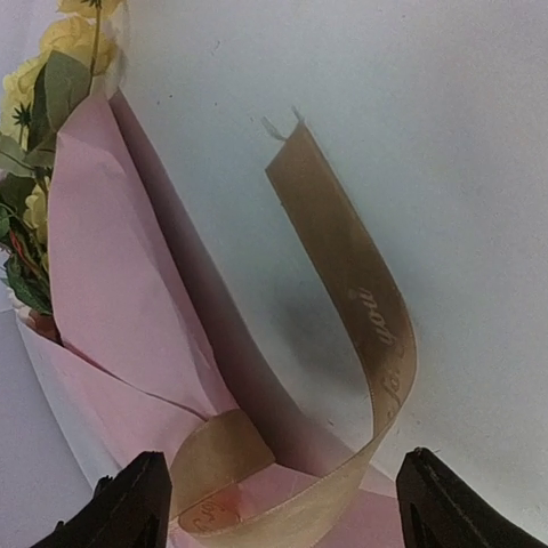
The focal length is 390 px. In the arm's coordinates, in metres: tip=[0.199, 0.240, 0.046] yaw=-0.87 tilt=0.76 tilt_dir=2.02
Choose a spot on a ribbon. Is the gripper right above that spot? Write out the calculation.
Ribbon: pixel (365, 308)
Going straight down, the gripper lands at: (387, 391)
Error right in the image: about -0.012 m
Error up in the image: about 0.027 m
Image right, in the arm's axes = (cos(yaw), sin(yaw)) = (cos(-0.87), sin(-0.87)) = (0.645, -0.764)
Image up, in the arm's axes = (-sin(yaw), cos(yaw)) = (0.764, 0.645)
Move = error right * image right + error up * image up = -0.012 * (0.645, -0.764) + 0.027 * (0.764, 0.645) = (0.013, 0.027) m
Target = tip + move = (0.199, 0.240) + (0.013, 0.027) = (0.212, 0.267) m
Distance to move = sqrt(0.013^2 + 0.027^2) = 0.030 m
Lined up (within 0.02 m)? 0.030 >= 0.02, so no
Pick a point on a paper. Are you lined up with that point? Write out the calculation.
Paper: pixel (120, 285)
Going straight down, the gripper lands at: (387, 391)
Error right in the image: about -0.120 m
Error up in the image: about 0.021 m
Image right, in the arm's axes = (cos(yaw), sin(yaw)) = (cos(-0.87), sin(-0.87)) = (0.645, -0.764)
Image up, in the arm's axes = (-sin(yaw), cos(yaw)) = (0.764, 0.645)
Move = error right * image right + error up * image up = -0.120 * (0.645, -0.764) + 0.021 * (0.764, 0.645) = (-0.061, 0.105) m
Target = tip + move = (0.199, 0.240) + (-0.061, 0.105) = (0.138, 0.345) m
Distance to move = sqrt((-0.061)^2 + 0.105^2) = 0.121 m
Lined up (within 0.02 m)? 0.121 >= 0.02, so no
